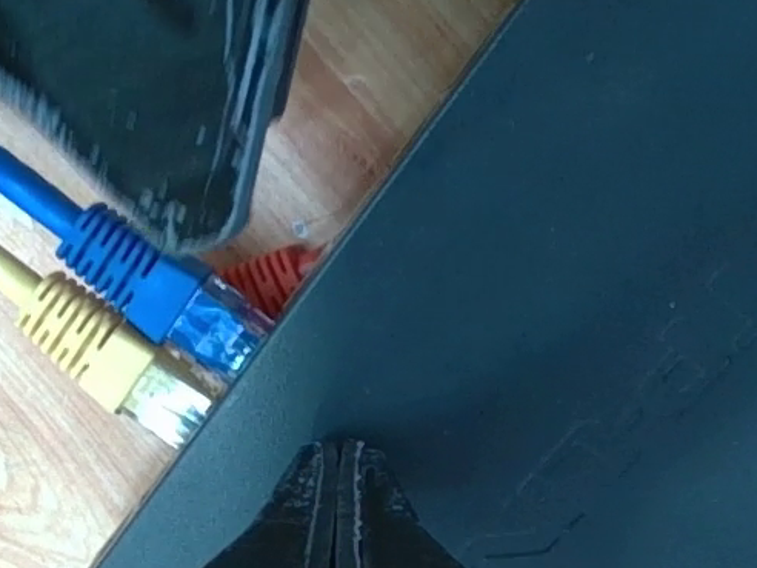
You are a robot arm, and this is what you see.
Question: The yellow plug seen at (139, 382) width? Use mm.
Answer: 13 millimetres

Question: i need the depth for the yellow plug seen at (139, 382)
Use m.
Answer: 0.158 metres

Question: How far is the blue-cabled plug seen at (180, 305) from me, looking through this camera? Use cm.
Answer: 15.5 centimetres

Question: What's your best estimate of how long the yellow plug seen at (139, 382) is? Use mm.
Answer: 35 millimetres

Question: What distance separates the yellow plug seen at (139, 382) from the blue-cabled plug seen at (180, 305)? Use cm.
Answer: 1.4 centimetres

